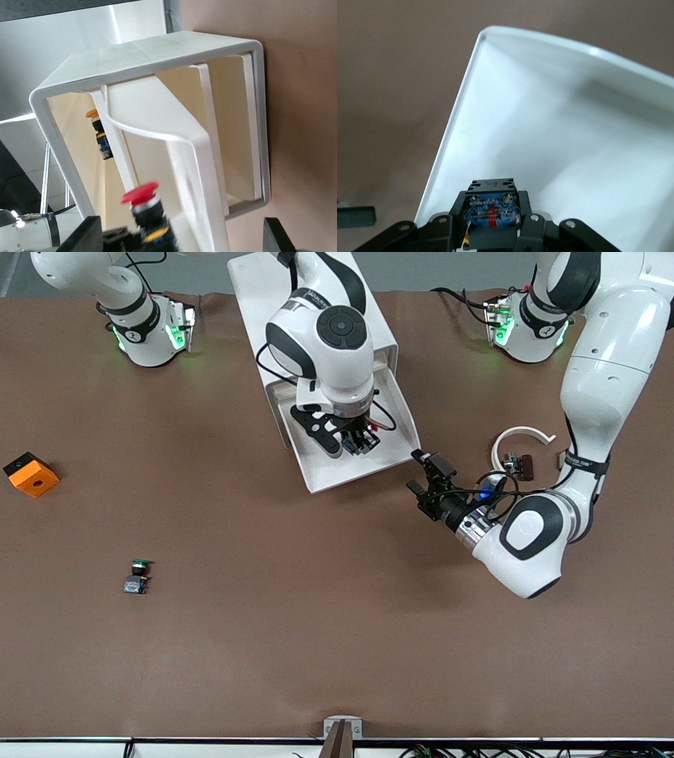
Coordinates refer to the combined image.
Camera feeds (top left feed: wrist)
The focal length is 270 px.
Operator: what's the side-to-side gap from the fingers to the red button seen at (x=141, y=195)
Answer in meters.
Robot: Best guess: 0.058 m left.
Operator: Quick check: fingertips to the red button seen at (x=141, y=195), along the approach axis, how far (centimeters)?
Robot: Approx. 15.4 cm.
